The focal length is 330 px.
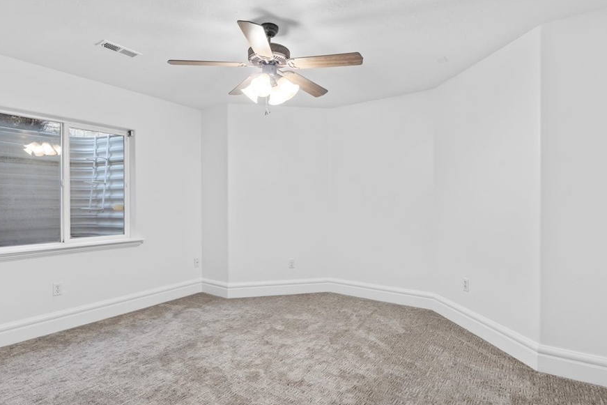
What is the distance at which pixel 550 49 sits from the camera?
7.62 ft

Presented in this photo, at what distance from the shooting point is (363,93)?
150 inches

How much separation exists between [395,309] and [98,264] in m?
3.25

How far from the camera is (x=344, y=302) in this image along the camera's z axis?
157 inches

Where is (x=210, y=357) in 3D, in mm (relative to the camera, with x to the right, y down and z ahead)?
(-728, 1220, 2642)

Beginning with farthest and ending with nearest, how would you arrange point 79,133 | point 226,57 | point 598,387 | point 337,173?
1. point 337,173
2. point 79,133
3. point 226,57
4. point 598,387

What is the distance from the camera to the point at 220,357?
2.64 meters

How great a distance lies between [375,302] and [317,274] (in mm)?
873

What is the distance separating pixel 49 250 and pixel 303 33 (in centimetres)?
301

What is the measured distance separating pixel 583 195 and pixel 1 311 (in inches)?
183

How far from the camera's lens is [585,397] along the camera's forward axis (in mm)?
2027

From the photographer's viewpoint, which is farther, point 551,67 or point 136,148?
point 136,148

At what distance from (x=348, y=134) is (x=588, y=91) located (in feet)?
8.24

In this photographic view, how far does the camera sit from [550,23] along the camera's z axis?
2.31 meters

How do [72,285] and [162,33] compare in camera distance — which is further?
[72,285]

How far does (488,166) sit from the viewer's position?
9.49 feet

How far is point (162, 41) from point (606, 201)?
337 centimetres

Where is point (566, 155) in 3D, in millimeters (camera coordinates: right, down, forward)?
(1838, -330, 2265)

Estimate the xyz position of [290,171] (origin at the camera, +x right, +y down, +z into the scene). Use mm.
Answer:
(-167, -411, 4416)

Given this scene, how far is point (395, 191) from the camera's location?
397 cm

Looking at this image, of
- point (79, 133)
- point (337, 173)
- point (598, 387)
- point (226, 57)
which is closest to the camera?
point (598, 387)

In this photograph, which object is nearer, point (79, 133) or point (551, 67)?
point (551, 67)

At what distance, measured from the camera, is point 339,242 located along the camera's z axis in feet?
14.5
